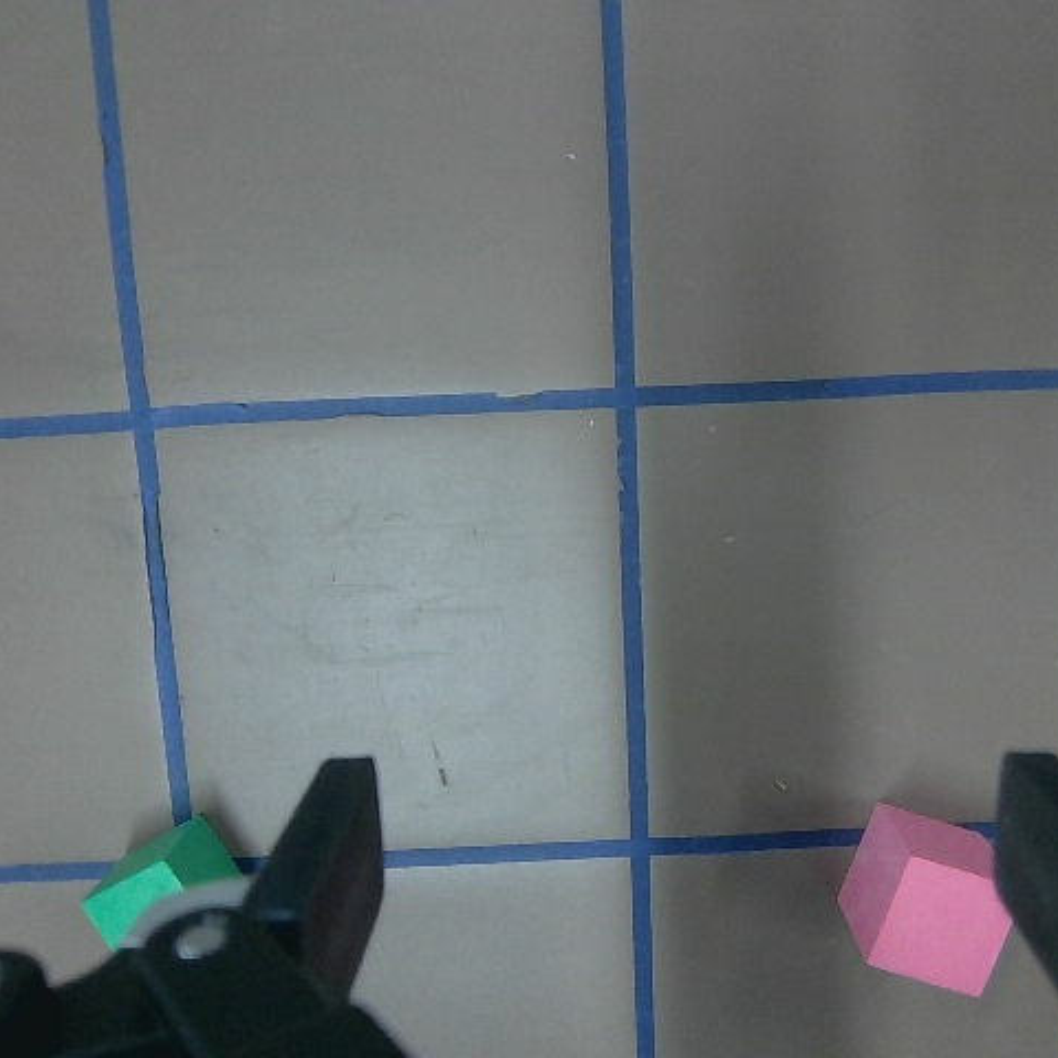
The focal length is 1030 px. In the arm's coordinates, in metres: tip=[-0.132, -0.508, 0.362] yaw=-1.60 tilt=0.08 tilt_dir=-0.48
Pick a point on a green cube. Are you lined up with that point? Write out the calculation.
Green cube: at (153, 882)
Going straight down, the gripper lands at: (626, 507)
Gap right in the image ≈ -0.229 m
Gap up in the image ≈ -0.170 m
Image right, in the arm's axes = (cos(yaw), sin(yaw)) = (cos(-1.60), sin(-1.60)) = (-0.029, -1.000)
Image up, in the arm's axes = (-sin(yaw), cos(yaw)) = (1.000, -0.029)
Move = gap right · image right + gap up · image up = -0.229 · (-0.029, -1.000) + (-0.170) · (1.000, -0.029) = (-0.163, 0.234) m
Goal = tip + move = (-0.132, -0.508) + (-0.163, 0.234) = (-0.295, -0.274) m
Distance to move = √((-0.163)² + 0.234²) = 0.285 m
Lined up (within 0.02 m)? 0.285 ≥ 0.02, so no
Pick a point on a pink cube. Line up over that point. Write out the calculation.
Pink cube: at (922, 895)
Going straight down, the gripper lands at: (626, 507)
Gap right in the image ≈ 0.136 m
Gap up in the image ≈ -0.180 m
Image right, in the arm's axes = (cos(yaw), sin(yaw)) = (cos(-1.60), sin(-1.60)) = (-0.029, -1.000)
Image up, in the arm's axes = (-sin(yaw), cos(yaw)) = (1.000, -0.029)
Move = gap right · image right + gap up · image up = 0.136 · (-0.029, -1.000) + (-0.180) · (1.000, -0.029) = (-0.184, -0.131) m
Goal = tip + move = (-0.132, -0.508) + (-0.184, -0.131) = (-0.316, -0.639) m
Distance to move = √((-0.184)² + (-0.131)²) = 0.226 m
Lined up before the move (within 0.02 m)? 0.226 ≥ 0.02, so no
